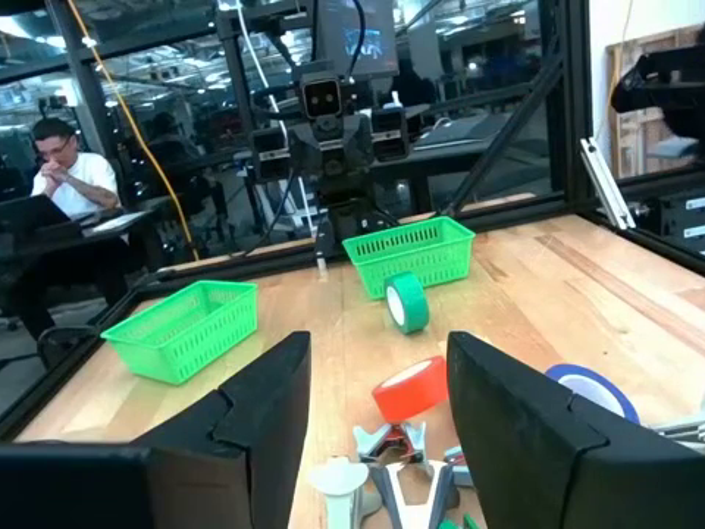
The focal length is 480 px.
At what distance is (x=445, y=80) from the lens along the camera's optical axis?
8.785ft

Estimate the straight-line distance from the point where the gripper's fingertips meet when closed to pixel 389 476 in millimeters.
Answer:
225

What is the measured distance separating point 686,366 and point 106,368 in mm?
604

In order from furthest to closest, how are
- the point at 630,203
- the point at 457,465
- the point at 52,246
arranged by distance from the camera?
the point at 52,246, the point at 630,203, the point at 457,465

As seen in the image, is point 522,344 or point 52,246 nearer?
point 522,344

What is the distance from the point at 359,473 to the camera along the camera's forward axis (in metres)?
0.284

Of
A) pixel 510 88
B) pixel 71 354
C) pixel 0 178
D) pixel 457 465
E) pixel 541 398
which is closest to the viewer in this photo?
pixel 541 398

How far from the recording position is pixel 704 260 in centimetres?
53.5

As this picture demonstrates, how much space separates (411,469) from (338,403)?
10.7cm

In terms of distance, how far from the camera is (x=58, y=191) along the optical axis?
2.174m

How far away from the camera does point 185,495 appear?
4.1cm

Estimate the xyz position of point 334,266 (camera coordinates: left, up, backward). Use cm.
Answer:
(3.1, -0.4, -77.5)

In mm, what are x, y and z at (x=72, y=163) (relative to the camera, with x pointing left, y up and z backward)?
(1338, 481, -2208)

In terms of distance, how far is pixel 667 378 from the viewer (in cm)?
37.2

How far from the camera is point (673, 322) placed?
17.37 inches

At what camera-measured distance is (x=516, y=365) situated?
0.086 meters

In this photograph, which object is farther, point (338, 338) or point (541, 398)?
point (338, 338)

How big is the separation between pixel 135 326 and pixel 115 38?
9.513 ft

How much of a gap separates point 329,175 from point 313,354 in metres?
0.223

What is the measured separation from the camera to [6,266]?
2.230 m

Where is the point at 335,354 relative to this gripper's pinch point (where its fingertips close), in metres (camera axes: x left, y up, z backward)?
(0.024, -0.076, -0.396)

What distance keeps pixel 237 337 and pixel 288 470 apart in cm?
50.9

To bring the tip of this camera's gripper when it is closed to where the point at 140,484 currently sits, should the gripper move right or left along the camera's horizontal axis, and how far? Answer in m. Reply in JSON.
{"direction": "left", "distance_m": 0.021}

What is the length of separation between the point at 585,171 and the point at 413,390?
0.559 meters

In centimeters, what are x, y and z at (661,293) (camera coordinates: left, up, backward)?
(-31.4, -2.9, -49.3)

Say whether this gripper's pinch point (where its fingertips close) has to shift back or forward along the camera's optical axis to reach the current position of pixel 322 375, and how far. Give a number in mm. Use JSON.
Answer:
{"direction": "forward", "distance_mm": 362}

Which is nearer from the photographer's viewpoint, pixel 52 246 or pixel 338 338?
pixel 338 338
